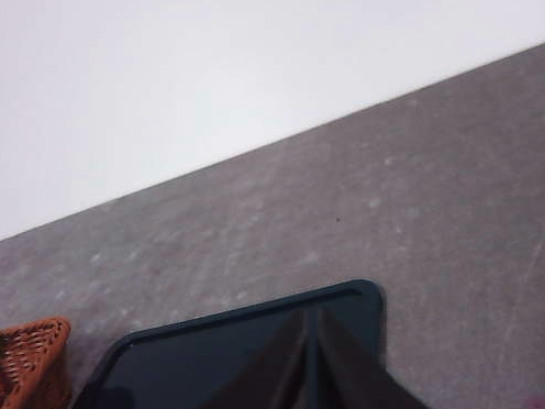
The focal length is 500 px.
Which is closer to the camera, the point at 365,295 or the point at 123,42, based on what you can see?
the point at 365,295

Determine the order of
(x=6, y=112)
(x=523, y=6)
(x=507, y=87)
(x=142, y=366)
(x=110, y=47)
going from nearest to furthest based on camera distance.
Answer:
(x=142, y=366)
(x=507, y=87)
(x=523, y=6)
(x=110, y=47)
(x=6, y=112)

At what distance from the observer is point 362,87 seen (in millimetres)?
726

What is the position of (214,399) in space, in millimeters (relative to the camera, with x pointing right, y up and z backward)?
(-9, -31, -81)

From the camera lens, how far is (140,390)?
0.415m

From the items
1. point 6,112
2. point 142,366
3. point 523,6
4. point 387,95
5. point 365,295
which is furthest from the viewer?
point 6,112

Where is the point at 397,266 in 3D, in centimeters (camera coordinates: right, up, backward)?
(10.3, -5.1, -40.2)

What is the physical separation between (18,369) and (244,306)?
217 mm

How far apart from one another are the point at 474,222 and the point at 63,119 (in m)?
0.700

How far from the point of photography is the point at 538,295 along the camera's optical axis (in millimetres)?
313

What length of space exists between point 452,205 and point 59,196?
740mm

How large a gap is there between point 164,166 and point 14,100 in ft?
0.852

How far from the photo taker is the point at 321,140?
28.27 inches

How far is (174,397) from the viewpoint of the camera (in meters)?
0.387

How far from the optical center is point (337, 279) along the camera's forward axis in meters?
0.424

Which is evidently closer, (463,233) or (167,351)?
(463,233)

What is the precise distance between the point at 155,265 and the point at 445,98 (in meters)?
0.428

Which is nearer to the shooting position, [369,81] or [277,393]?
[277,393]

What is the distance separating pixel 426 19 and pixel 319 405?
0.546 metres

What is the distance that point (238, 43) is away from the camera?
2.394 feet

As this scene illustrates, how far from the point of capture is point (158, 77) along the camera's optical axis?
78.2 centimetres

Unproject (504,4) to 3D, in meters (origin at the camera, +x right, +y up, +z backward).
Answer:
(0.304, 0.262, -0.634)

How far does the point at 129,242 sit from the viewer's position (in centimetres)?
71.6
